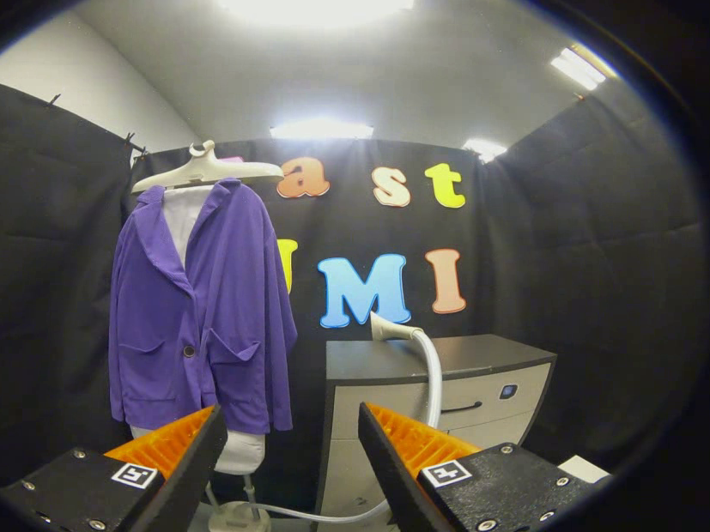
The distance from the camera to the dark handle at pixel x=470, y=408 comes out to 0.427m.
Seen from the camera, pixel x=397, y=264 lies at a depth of 1.092m.
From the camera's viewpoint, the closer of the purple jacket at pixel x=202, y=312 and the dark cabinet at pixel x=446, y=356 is the purple jacket.
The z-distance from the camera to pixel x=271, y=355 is 0.460m.
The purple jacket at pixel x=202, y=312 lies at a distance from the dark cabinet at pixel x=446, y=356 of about 0.491m.
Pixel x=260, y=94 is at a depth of 2.164m.
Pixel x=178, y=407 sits 0.365m from the camera.
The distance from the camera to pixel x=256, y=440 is 0.391m.
